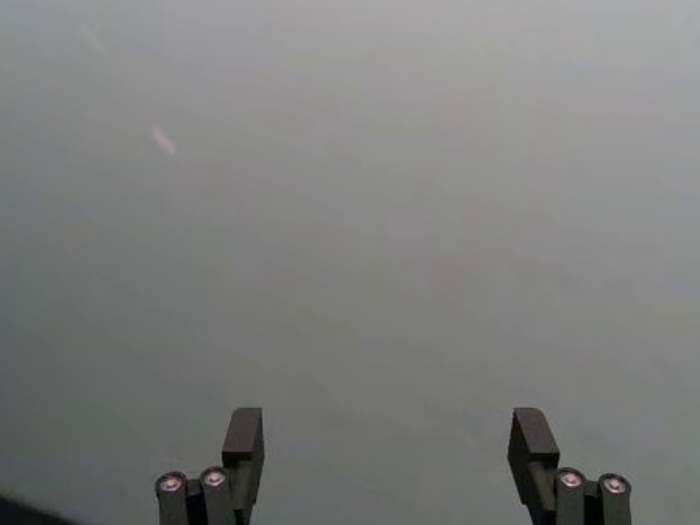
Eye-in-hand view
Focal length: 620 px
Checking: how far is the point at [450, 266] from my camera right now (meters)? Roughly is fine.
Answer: 0.42
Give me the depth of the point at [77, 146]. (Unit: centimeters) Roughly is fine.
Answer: 54
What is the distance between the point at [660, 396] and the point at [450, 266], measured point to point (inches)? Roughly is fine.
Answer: 6
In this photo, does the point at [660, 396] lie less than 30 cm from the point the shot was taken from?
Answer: No.
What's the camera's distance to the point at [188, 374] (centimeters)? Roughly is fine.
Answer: 52
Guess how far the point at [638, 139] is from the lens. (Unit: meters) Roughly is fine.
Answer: 0.36
